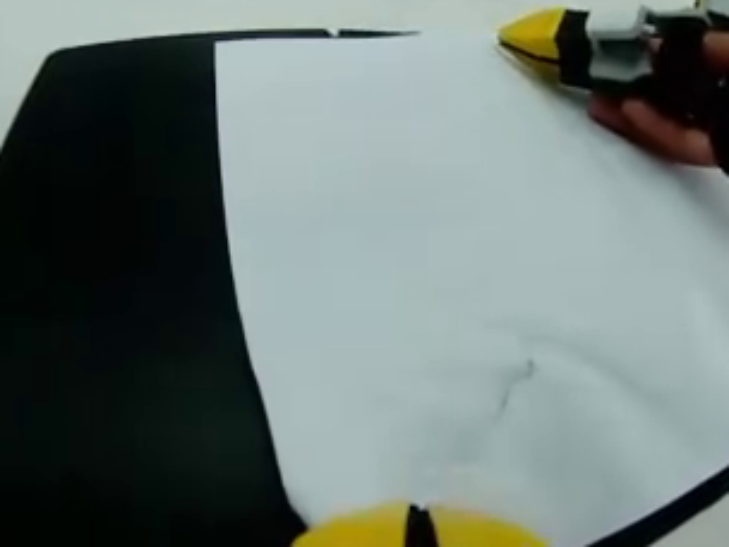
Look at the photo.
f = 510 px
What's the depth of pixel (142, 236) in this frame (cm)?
17.0 cm from the camera.
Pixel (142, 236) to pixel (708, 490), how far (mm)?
~221 mm
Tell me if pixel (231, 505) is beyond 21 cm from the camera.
no
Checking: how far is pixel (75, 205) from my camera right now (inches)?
Close to 6.9 in.
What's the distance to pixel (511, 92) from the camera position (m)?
Pixel (511, 92) sits about 0.272 m away.
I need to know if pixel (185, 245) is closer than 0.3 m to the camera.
yes
